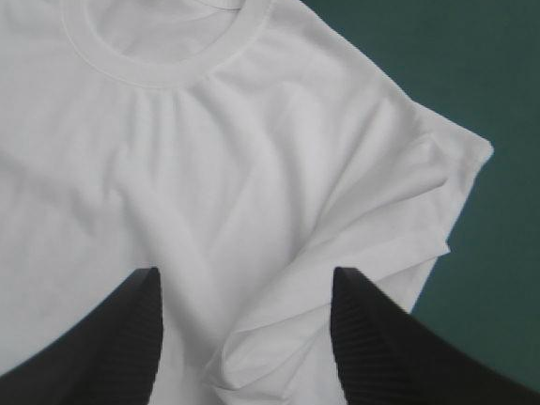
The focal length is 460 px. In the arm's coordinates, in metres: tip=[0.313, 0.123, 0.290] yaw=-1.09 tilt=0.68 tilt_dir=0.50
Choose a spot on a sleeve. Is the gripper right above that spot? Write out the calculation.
Sleeve: at (405, 165)
Spot straight below the gripper: (241, 320)
Gap right in the image ≈ 0.120 m
Gap up in the image ≈ 0.113 m
Image right, in the arm's axes = (cos(yaw), sin(yaw)) = (cos(-1.09), sin(-1.09)) = (0.462, -0.887)
Image up, in the arm's axes = (-sin(yaw), cos(yaw)) = (0.887, 0.462)
Move = gap right × image right + gap up × image up = 0.120 × (0.462, -0.887) + 0.113 × (0.887, 0.462) = (0.156, -0.054) m
Target = tip + move = (0.313, 0.123) + (0.156, -0.054) = (0.469, 0.069) m
Distance to move = √(0.156² + (-0.054)²) = 0.165 m
Lined up (within 0.02 m)? 0.165 ≥ 0.02, so no
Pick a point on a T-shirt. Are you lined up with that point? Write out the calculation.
T-shirt: at (186, 126)
Spot straight below the gripper: (241, 320)
Gap right in the image ≈ -0.044 m
Gap up in the image ≈ 0.143 m
Image right, in the arm's axes = (cos(yaw), sin(yaw)) = (cos(-1.09), sin(-1.09)) = (0.462, -0.887)
Image up, in the arm's axes = (-sin(yaw), cos(yaw)) = (0.887, 0.462)
Move = gap right × image right + gap up × image up = -0.044 × (0.462, -0.887) + 0.143 × (0.887, 0.462) = (0.107, 0.105) m
Target = tip + move = (0.313, 0.123) + (0.107, 0.105) = (0.420, 0.228) m
Distance to move = √(0.107² + 0.105²) = 0.150 m
Lined up (within 0.02 m)? 0.150 ≥ 0.02, so no
